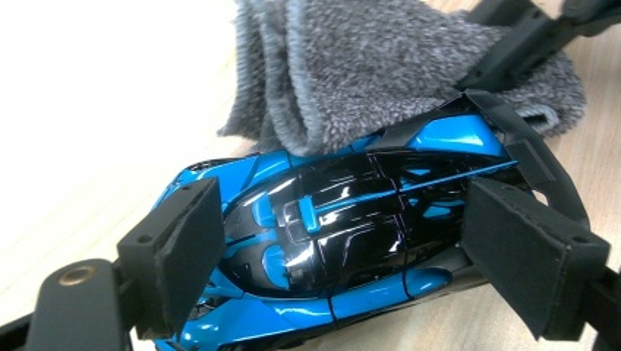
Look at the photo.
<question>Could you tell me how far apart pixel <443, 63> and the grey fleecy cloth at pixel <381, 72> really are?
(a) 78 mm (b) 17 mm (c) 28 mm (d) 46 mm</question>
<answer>(c)</answer>
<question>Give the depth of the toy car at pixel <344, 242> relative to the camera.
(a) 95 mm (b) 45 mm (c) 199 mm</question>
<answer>(a)</answer>
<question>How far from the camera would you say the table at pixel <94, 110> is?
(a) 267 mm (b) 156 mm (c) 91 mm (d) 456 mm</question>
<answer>(b)</answer>
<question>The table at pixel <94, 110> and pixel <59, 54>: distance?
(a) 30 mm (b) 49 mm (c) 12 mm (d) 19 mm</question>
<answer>(b)</answer>
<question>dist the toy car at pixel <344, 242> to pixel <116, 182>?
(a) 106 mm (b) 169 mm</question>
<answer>(a)</answer>
